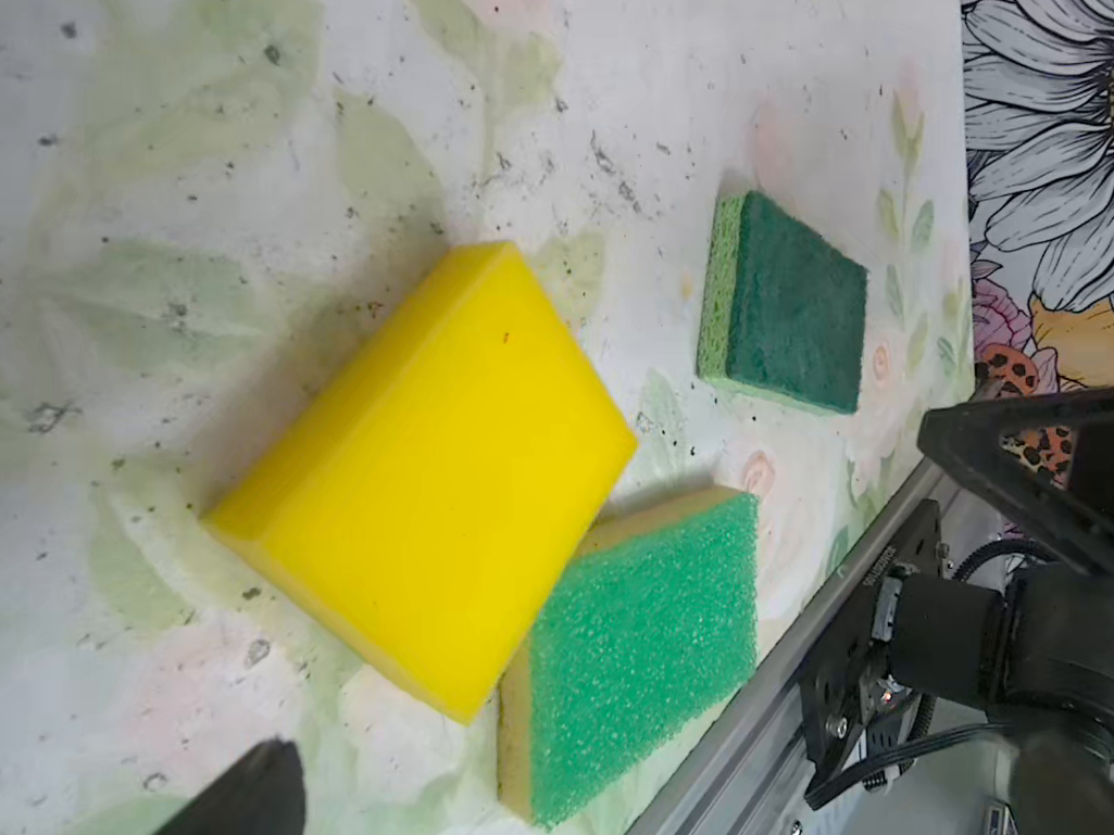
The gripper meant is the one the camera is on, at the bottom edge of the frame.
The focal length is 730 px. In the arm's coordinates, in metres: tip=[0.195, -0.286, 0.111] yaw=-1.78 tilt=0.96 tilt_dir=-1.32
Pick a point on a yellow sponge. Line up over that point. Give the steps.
Yellow sponge: at (417, 508)
Where the gripper would land: (343, 617)
Offset right in the picture ≈ 0.017 m
Offset up in the picture ≈ 0.017 m
Picture right, in the arm's axes = (cos(yaw), sin(yaw)) = (cos(-1.78), sin(-1.78)) = (-0.208, -0.978)
Picture up, in the arm's axes = (-sin(yaw), cos(yaw)) = (0.978, -0.208)
Move = offset right × picture right + offset up × picture up = 0.017 × (-0.208, -0.978) + 0.017 × (0.978, -0.208) = (0.013, -0.020) m
New position = tip + move = (0.195, -0.286) + (0.013, -0.020) = (0.208, -0.306) m
Distance to move = √(0.013² + (-0.020)²) = 0.024 m
Lined up before moving (within 0.02 m)? 0.024 ≥ 0.02, so no
